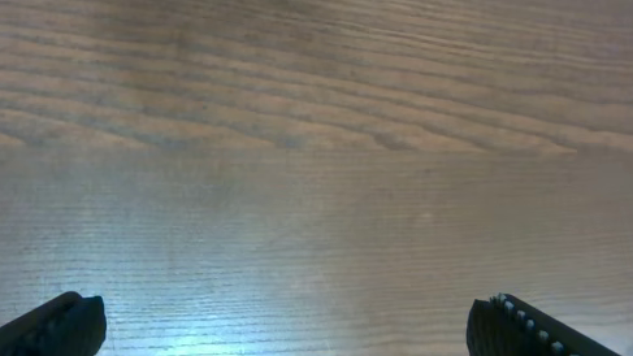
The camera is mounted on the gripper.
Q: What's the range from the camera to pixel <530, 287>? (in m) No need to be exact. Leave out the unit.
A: 0.39
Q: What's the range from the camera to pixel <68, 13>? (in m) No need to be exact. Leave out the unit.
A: 0.25
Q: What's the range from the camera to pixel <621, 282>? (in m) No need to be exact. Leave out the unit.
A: 0.43
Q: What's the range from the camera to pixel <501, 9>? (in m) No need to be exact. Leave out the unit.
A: 0.37
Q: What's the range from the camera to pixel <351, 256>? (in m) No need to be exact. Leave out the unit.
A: 0.33
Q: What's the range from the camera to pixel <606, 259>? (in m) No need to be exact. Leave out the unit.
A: 0.42
